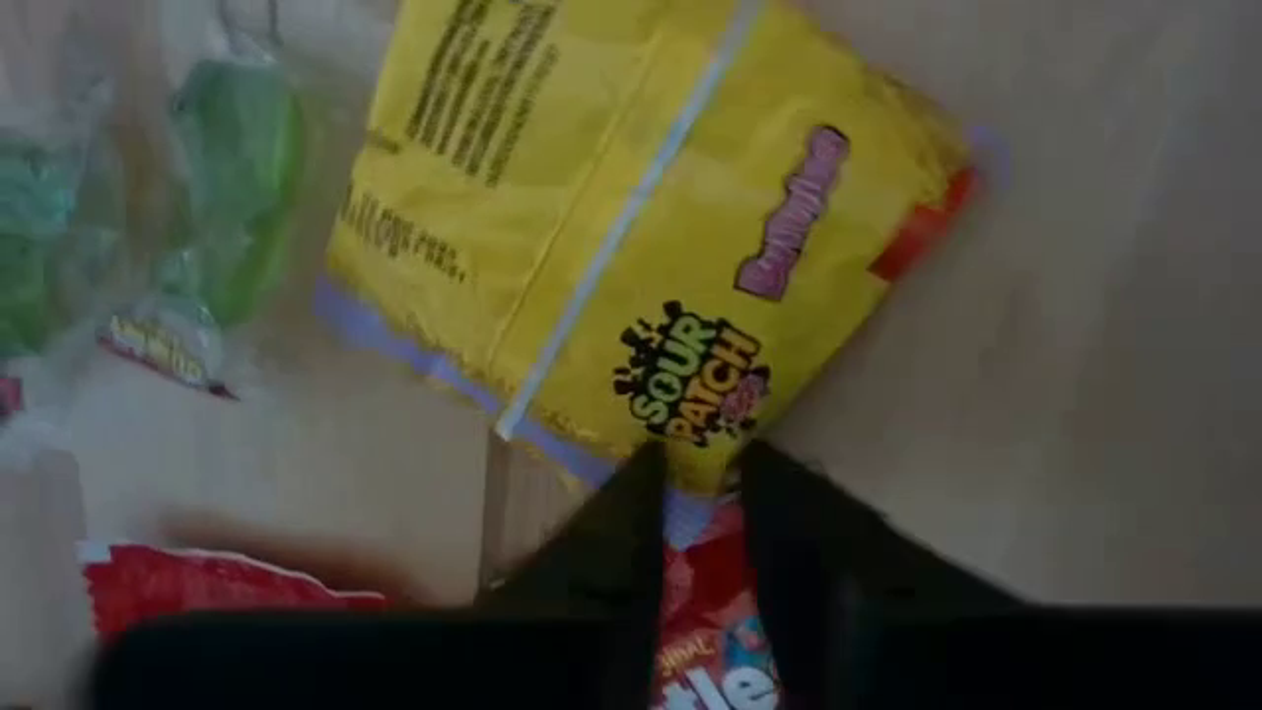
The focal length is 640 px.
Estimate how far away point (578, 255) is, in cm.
8.7
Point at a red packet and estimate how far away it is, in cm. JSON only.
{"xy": [150, 582], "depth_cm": 13.4}
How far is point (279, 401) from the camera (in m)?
0.121
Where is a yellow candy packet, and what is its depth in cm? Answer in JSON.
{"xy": [655, 190], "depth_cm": 8.2}
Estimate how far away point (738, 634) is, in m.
0.111
